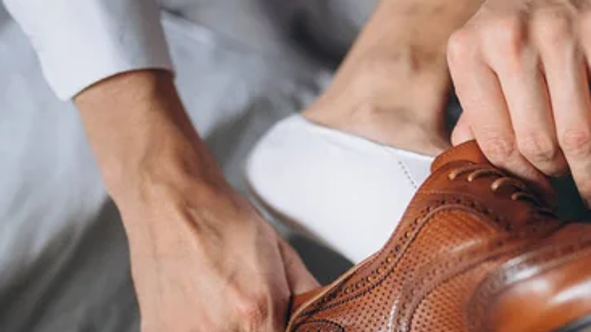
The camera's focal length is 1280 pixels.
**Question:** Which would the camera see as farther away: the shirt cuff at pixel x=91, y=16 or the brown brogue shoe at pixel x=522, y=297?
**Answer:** shirt cuff

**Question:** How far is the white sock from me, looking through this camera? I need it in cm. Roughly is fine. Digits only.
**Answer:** 73

